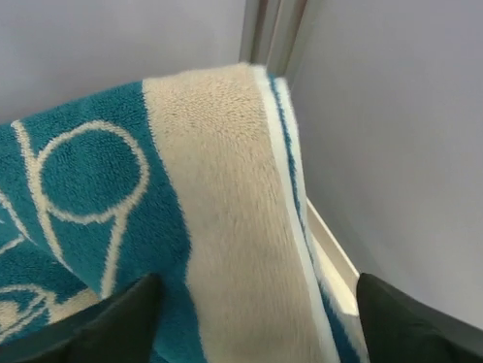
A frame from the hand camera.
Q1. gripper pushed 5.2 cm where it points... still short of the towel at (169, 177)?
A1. no

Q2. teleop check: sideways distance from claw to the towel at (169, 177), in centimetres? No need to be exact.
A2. 3 cm to the left

